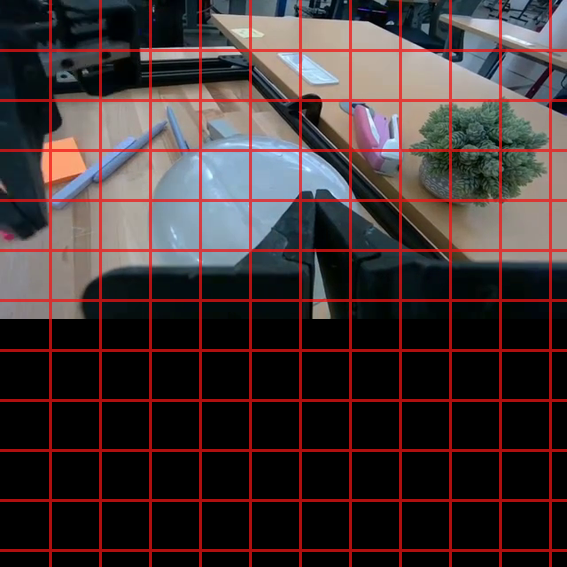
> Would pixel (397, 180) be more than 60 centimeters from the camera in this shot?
no
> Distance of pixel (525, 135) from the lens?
33.0 centimeters
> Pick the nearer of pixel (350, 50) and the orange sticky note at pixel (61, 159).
the orange sticky note at pixel (61, 159)
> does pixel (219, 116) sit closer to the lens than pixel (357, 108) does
yes
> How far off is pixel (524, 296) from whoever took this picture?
3.5 centimeters
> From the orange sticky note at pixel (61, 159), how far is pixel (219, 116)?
21.9 centimeters
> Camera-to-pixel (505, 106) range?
35.7 centimeters
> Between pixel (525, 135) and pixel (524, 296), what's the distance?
39.0 centimeters
